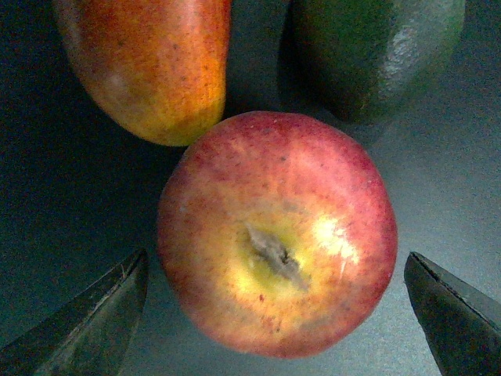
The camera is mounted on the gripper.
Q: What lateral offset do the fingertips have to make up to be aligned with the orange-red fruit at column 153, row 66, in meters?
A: 0.039 to the left
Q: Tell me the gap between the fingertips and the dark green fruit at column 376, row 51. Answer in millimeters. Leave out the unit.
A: 75
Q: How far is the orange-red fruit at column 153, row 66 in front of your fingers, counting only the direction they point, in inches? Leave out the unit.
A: 1.1
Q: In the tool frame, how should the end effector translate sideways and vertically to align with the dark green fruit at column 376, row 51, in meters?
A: 0.032 to the right, 0.059 up
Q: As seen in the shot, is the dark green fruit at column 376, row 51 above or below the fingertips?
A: Above.
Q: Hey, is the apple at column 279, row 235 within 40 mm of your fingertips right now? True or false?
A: True.
